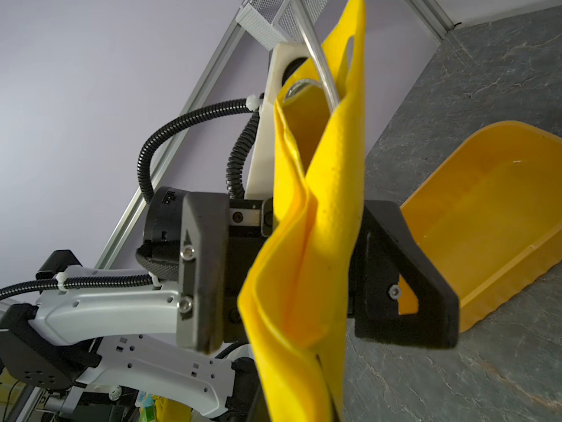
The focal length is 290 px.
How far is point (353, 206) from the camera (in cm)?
9.1
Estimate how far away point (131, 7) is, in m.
0.536
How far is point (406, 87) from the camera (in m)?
0.718
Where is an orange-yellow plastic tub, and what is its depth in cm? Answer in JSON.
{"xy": [510, 205], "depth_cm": 36.7}
